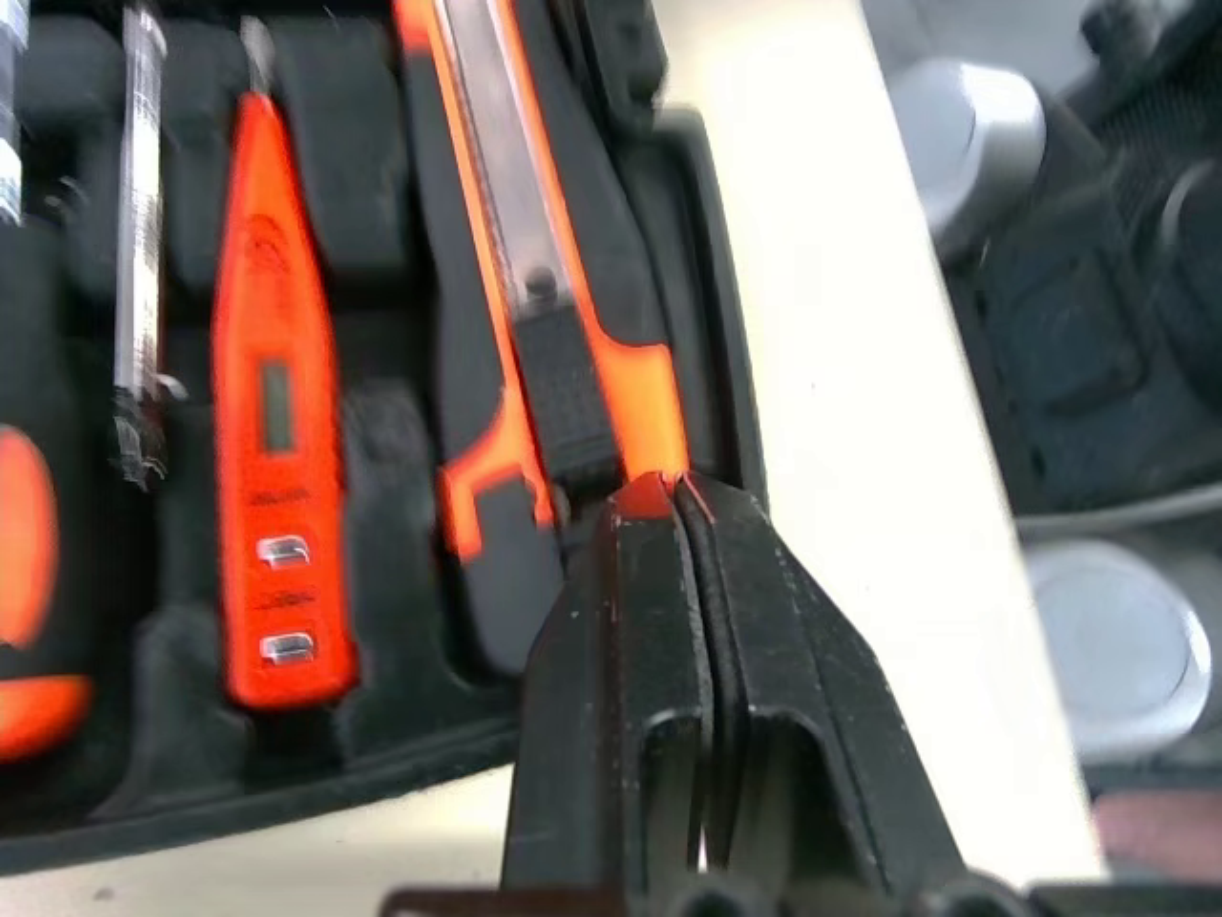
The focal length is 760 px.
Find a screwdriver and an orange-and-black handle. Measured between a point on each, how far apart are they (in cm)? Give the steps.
Screwdriver: pixel (291, 654), depth ≈ 10.6 cm
Orange-and-black handle: pixel (52, 530), depth ≈ 10.5 cm
Offset in the image plane ≈ 3.8 cm
Depth offset = 10.6 - 10.5 = 0.1 cm
Straight-line distance = sqrt(offset in the image plane^2 + depth offset^2) = sqrt(3.8^2 + 0.1^2) = 3.8 cm
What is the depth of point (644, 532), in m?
0.078
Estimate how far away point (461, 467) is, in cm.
11.5
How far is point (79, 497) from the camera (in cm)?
10.9
